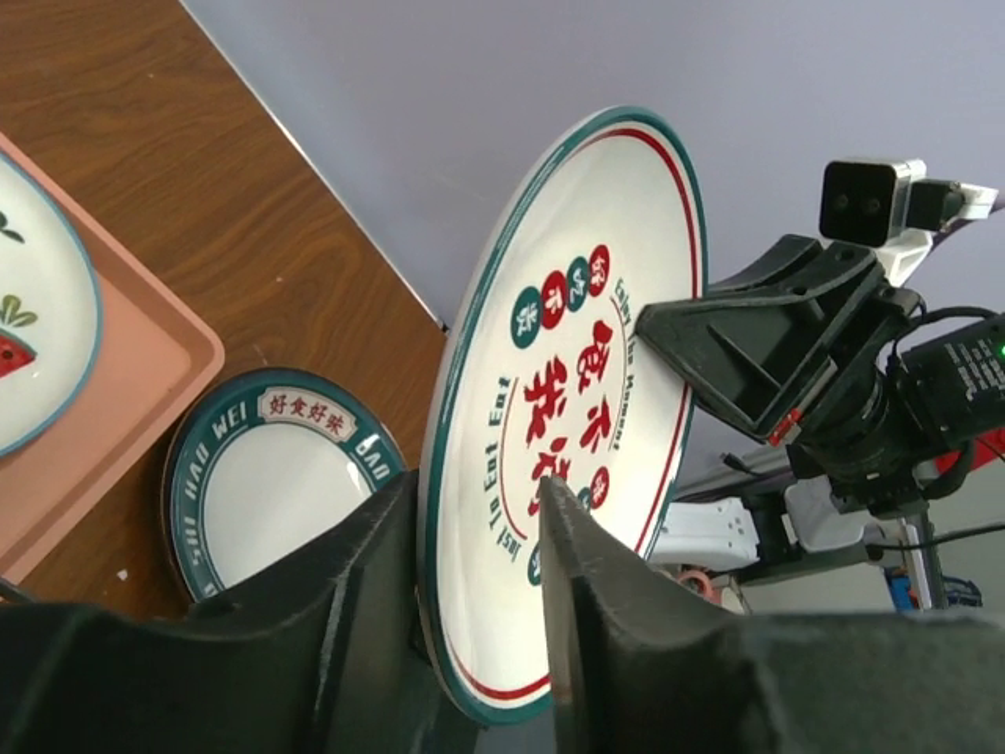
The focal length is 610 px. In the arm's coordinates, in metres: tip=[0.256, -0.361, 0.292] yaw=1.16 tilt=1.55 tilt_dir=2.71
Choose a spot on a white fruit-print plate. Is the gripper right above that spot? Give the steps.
White fruit-print plate: pixel (51, 299)
Where the gripper would land: (10, 677)
Gap right in the image ≈ -0.074 m, after correcting for the viewing angle (in raw pixels, the point is right of the landing spot)
Gap up in the image ≈ 0.168 m
Image right, in the arm's axes = (cos(yaw), sin(yaw)) = (cos(1.16), sin(1.16)) = (0.399, 0.917)
Image up, in the arm's axes = (-sin(yaw), cos(yaw)) = (-0.917, 0.399)
Move = gap right · image right + gap up · image up = -0.074 · (0.399, 0.917) + 0.168 · (-0.917, 0.399) = (-0.184, -0.001) m
Target = tip + move = (0.256, -0.361) + (-0.184, -0.001) = (0.072, -0.362) m
Distance to move = √((-0.184)² + (-0.001)²) = 0.184 m
Lined up (within 0.02 m)? 0.184 ≥ 0.02, so no
